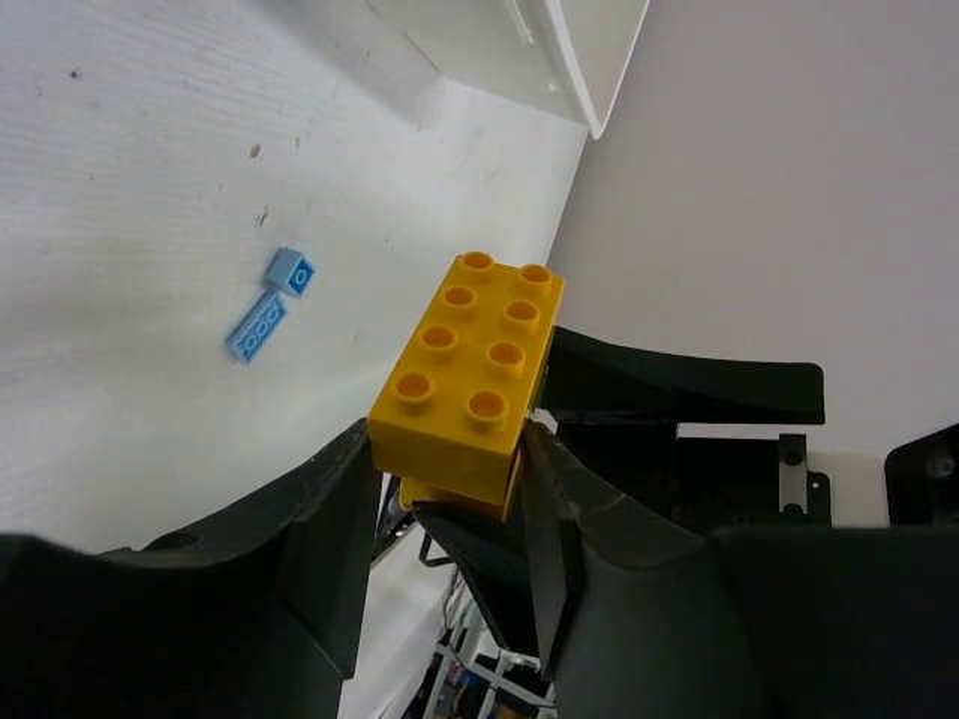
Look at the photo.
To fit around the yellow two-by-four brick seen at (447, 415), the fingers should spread 3cm.
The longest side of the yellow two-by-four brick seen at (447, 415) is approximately 7cm.
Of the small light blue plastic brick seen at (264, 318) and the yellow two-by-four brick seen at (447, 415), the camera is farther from the small light blue plastic brick.
